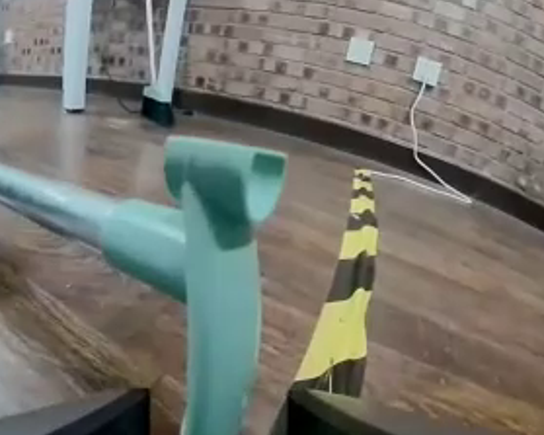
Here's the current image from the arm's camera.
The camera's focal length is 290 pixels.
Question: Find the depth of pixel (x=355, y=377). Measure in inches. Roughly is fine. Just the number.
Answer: 6

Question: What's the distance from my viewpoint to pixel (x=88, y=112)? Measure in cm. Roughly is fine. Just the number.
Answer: 83

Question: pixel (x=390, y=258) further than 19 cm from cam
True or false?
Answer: True.

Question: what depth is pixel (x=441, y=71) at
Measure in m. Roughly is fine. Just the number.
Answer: 0.99

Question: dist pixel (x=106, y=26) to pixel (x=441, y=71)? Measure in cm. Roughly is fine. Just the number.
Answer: 157

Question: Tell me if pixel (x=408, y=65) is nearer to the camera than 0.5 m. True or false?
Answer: False.

